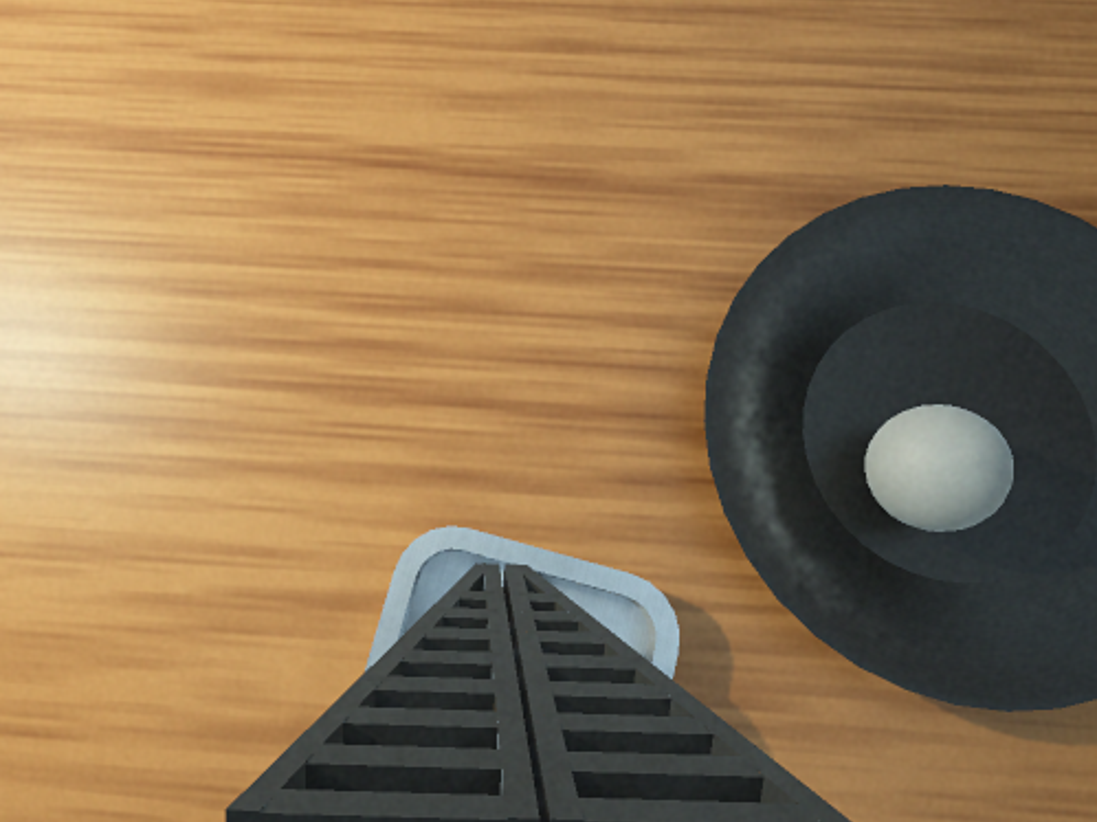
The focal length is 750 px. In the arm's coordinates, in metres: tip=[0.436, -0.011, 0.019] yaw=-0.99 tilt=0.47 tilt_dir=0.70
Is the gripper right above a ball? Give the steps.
Ball: pixel (939, 469)
Where the gripper would land: (499, 581)
Gap right in the picture ≈ 0.128 m
Gap up in the picture ≈ 0.037 m
Picture right, in the arm's axes = (cos(yaw), sin(yaw)) = (cos(-0.99), sin(-0.99)) = (0.549, -0.836)
Picture up, in the arm's axes = (-sin(yaw), cos(yaw)) = (0.836, 0.549)
Move = gap right × picture right + gap up × picture up = 0.128 × (0.549, -0.836) + 0.037 × (0.836, 0.549) = (0.101, -0.087) m
Goal = tip + move = (0.436, -0.011) + (0.101, -0.087) = (0.537, -0.098) m
Distance to move = √(0.101² + (-0.087)²) = 0.133 m
Lined up (within 0.02 m)? 0.133 ≥ 0.02, so no
